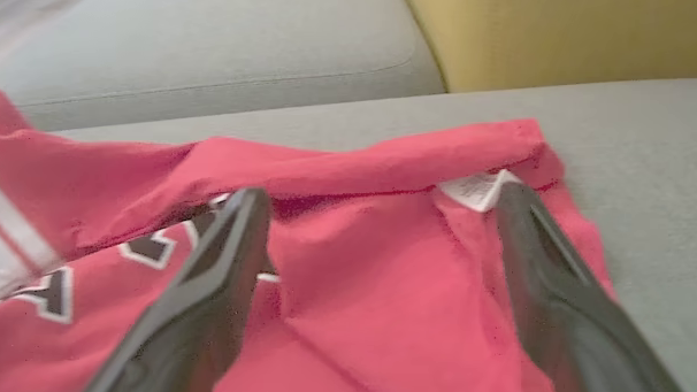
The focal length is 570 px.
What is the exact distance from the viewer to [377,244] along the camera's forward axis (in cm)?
26.2

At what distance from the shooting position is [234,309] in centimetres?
8.9

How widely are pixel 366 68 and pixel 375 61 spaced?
1.6 centimetres

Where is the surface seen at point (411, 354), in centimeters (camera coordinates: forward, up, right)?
(21.4, -5.9, 2.3)

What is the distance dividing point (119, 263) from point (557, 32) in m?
0.459

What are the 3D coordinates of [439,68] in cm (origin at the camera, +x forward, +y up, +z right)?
(69.9, 16.1, 11.4)

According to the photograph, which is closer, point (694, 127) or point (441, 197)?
point (441, 197)

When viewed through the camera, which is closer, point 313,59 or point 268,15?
point 313,59

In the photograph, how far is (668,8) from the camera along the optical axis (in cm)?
52.2

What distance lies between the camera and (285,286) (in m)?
0.229

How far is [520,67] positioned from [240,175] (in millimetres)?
383

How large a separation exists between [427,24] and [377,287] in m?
0.580

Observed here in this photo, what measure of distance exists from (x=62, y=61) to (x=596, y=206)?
611 millimetres

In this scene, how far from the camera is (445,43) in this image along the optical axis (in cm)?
65.1

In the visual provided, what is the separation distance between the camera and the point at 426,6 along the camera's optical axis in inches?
29.93

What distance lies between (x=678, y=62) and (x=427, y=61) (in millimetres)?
269

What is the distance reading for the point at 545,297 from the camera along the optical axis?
84mm

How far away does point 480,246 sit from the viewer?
254 mm

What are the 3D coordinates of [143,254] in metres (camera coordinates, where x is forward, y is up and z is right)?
(0.244, -0.024, -0.086)

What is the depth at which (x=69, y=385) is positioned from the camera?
21.0 cm

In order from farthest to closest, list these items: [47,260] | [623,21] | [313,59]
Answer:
1. [313,59]
2. [623,21]
3. [47,260]

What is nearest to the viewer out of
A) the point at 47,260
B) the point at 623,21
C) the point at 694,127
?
the point at 47,260
